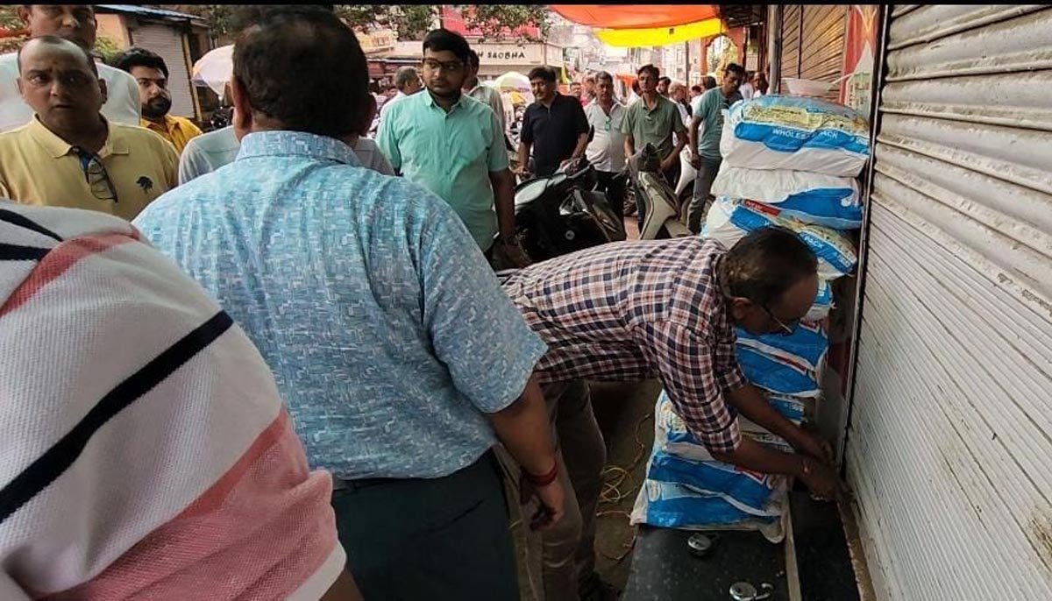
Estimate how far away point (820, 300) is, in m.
2.082
